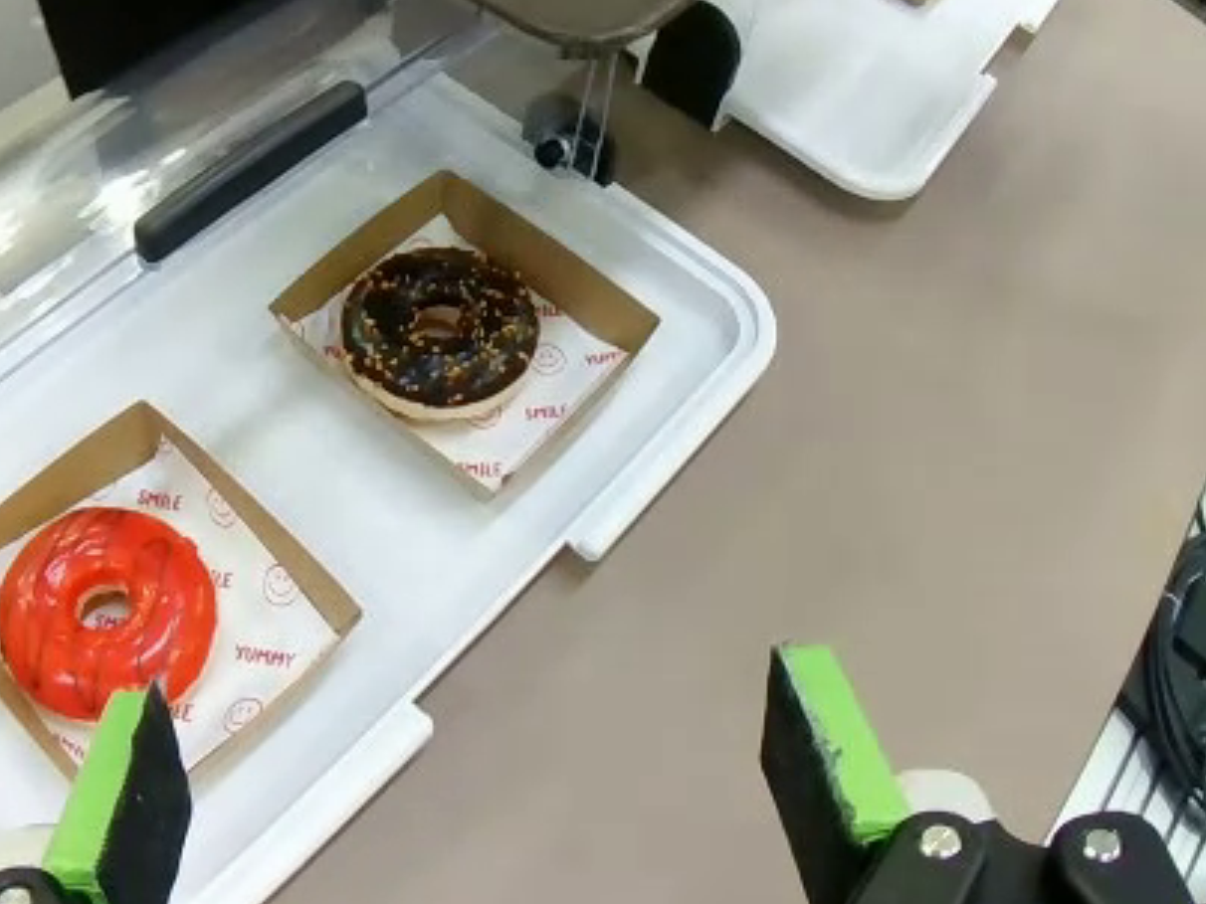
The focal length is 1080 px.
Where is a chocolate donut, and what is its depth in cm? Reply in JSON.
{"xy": [437, 317], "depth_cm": 50.6}
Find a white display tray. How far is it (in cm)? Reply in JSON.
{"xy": [180, 332], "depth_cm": 52.3}
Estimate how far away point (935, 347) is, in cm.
56.3
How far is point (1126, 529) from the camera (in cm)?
50.8
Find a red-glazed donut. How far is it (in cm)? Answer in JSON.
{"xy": [100, 553], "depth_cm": 42.1}
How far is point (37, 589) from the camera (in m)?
0.407
